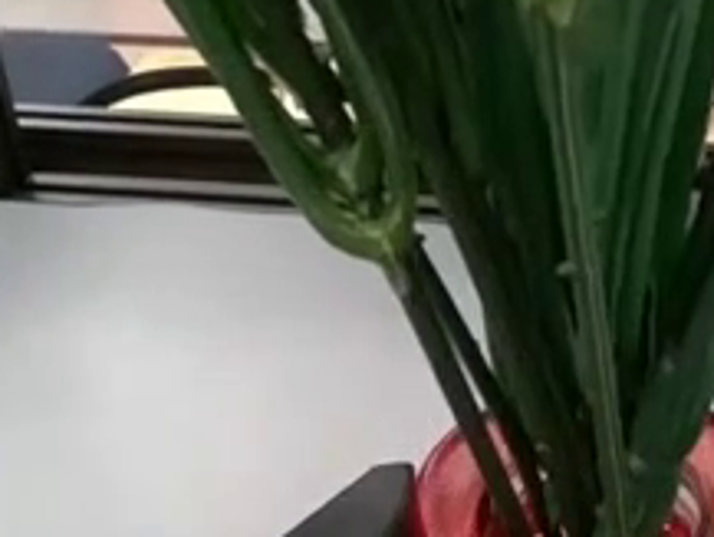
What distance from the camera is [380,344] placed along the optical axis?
31.7 cm

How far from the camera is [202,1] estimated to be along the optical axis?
75 millimetres

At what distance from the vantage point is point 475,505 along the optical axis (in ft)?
0.325

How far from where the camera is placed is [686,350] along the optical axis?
8.2 centimetres

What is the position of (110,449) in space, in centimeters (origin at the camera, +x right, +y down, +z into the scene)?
(-6.4, 4.8, 29.0)

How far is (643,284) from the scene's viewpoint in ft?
0.258

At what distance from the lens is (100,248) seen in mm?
368

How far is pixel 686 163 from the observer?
0.245 ft

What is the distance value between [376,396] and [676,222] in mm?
225

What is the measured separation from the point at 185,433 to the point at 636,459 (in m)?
0.219

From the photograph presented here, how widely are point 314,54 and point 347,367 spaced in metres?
0.236

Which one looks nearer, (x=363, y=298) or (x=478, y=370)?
(x=478, y=370)

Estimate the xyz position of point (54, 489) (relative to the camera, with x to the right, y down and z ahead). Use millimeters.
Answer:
(-75, 56, 279)

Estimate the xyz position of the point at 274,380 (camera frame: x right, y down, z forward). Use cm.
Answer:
(-2.2, 3.2, 30.8)

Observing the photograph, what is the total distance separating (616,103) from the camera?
70mm

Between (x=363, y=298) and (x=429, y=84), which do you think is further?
(x=363, y=298)

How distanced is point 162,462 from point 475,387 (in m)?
0.202

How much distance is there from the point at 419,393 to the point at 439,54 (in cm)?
23.0

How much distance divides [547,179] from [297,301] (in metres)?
0.267

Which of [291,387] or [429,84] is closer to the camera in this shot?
[429,84]

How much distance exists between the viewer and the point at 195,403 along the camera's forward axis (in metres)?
0.302
